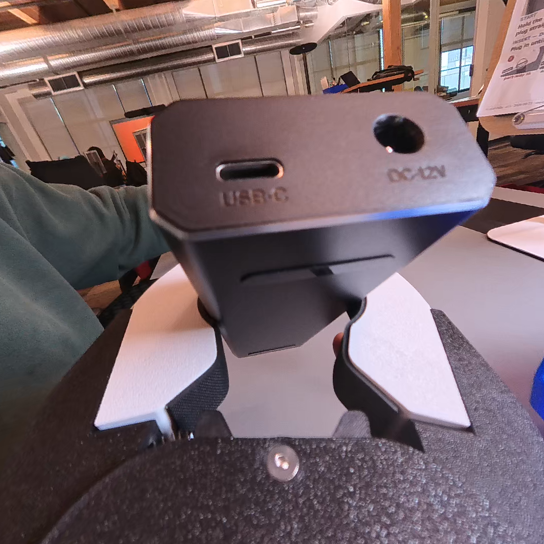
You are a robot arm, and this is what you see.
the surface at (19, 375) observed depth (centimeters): 26.0
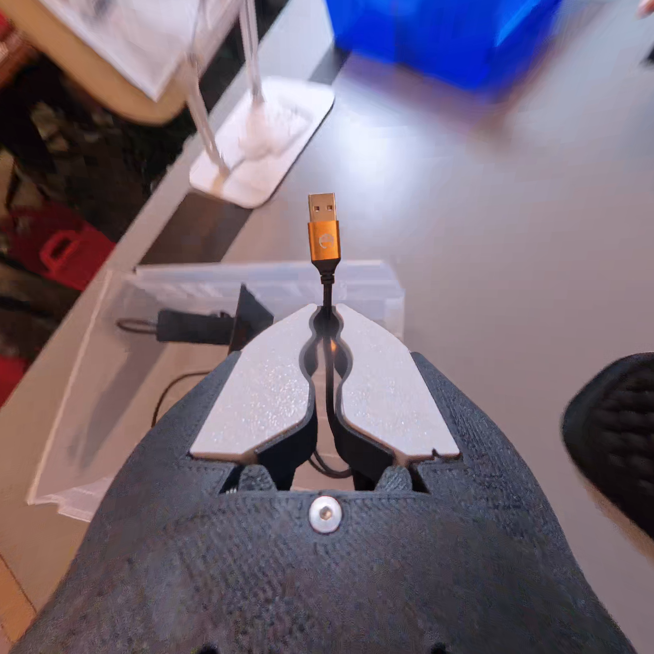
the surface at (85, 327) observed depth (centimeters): 40.8
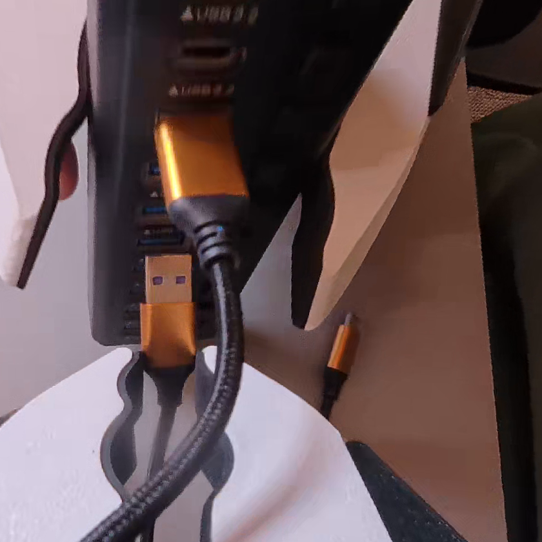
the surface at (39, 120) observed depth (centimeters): 10.7
